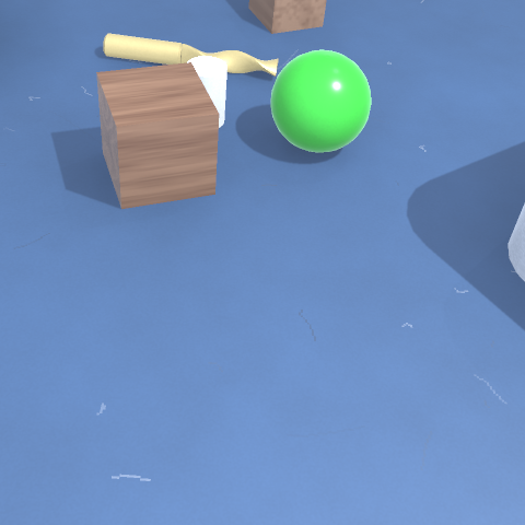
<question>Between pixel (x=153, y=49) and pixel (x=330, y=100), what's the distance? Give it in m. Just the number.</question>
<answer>0.094</answer>
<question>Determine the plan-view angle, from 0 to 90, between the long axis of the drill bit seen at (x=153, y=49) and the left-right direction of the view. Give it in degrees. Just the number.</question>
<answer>7</answer>
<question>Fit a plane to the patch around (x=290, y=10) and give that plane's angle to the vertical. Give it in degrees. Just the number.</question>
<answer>0</answer>
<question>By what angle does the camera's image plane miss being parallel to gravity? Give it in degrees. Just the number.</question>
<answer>44</answer>
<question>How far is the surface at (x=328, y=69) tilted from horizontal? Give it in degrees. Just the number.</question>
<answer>20</answer>
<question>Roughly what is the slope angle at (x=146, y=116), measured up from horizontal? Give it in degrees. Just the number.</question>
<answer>0</answer>
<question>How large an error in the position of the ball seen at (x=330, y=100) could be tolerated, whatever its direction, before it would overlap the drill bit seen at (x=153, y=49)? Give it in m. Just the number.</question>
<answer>0.028</answer>
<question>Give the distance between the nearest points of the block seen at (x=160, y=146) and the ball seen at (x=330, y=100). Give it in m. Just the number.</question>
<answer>0.027</answer>
